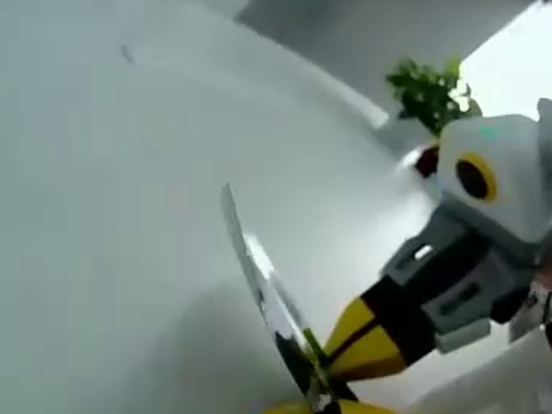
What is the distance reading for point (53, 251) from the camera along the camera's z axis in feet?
0.424

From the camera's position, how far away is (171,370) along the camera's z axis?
0.124 m

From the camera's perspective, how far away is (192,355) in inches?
5.34

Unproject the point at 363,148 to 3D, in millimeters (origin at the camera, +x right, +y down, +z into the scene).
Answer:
(180, -126, 653)

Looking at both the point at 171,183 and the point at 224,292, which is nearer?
the point at 224,292

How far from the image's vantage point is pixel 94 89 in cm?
23.7

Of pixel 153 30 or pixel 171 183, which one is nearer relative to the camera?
pixel 171 183

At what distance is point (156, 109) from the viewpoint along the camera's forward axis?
27.1 centimetres

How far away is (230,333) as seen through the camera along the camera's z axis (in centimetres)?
15.7

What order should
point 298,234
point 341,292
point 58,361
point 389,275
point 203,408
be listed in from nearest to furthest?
point 58,361 → point 203,408 → point 389,275 → point 341,292 → point 298,234

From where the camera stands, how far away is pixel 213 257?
0.628 feet

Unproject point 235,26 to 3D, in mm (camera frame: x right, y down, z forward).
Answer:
(-136, -546, 852)

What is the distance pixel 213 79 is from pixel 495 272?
1.303 ft

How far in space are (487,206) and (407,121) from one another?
85.7 cm

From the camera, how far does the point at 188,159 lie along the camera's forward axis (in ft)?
0.813

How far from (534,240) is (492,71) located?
2.431 meters

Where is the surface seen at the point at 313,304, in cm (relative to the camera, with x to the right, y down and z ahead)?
(2.6, 6.7, 21.4)

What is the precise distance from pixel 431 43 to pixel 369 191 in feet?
7.433

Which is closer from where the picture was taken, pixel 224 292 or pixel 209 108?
pixel 224 292

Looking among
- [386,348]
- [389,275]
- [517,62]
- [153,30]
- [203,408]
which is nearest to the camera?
[203,408]

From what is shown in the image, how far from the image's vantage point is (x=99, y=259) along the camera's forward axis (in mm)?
143

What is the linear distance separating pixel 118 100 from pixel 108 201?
0.407 feet

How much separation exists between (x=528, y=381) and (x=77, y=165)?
0.950ft
